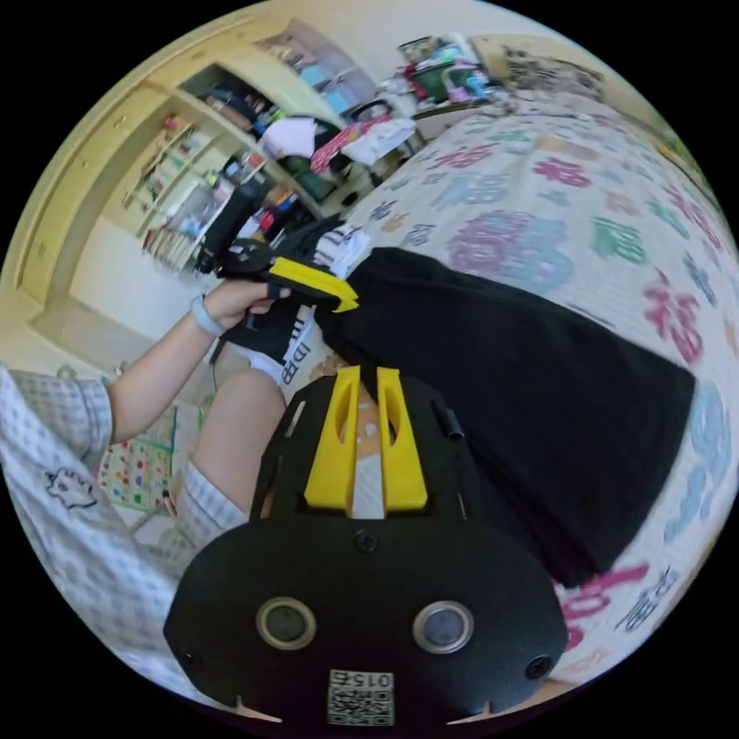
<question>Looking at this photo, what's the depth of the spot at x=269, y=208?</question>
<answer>The spot at x=269, y=208 sits about 57.3 inches away.</answer>
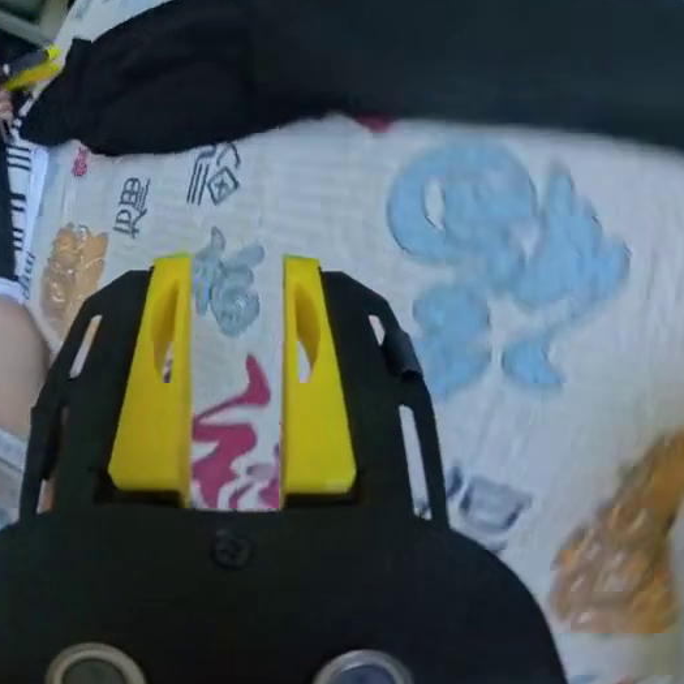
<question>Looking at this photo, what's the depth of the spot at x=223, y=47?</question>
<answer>The spot at x=223, y=47 sits about 9.0 inches away.</answer>
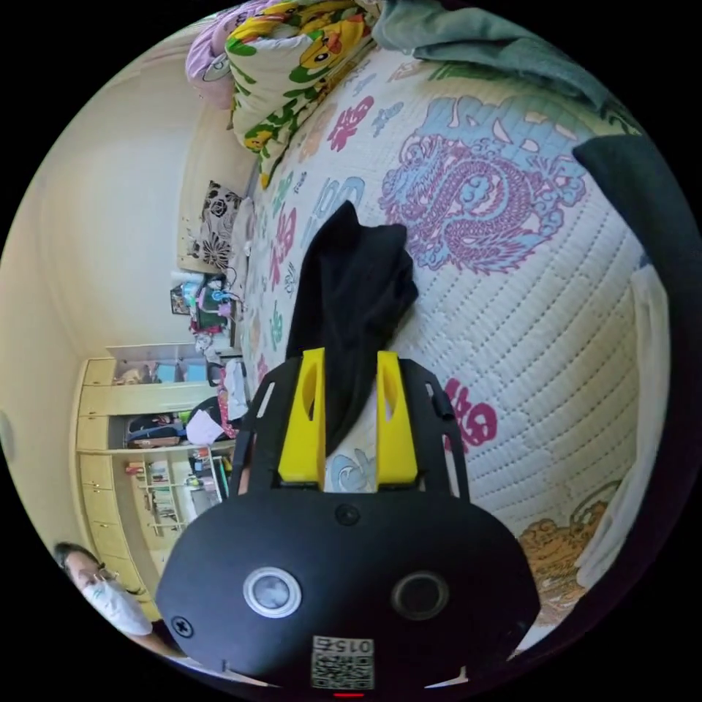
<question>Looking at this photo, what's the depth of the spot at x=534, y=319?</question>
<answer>The spot at x=534, y=319 sits about 3.0 inches away.</answer>
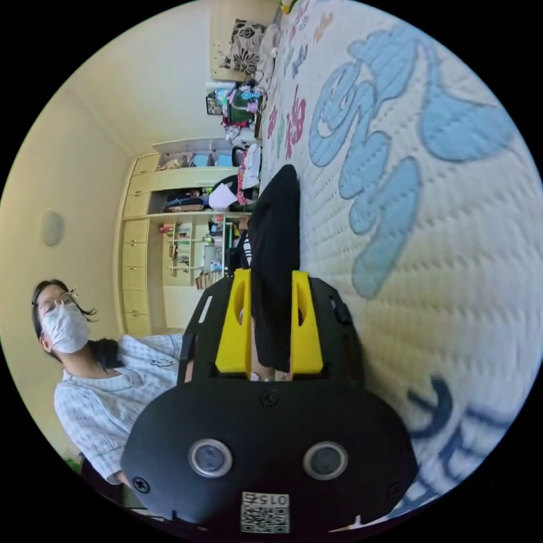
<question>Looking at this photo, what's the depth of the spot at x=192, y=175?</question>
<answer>The spot at x=192, y=175 sits about 79.6 inches away.</answer>
